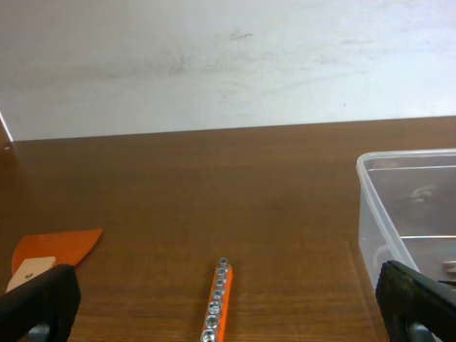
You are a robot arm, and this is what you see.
Operator: How far is the close beige-handled orange scraper from the fingertips along the camera's axes (x right, y up, z backward)? Express x, y, z in centimeters as the signed offset from the fingertips to it.
Robot: (-21.5, -6.2, -27.0)
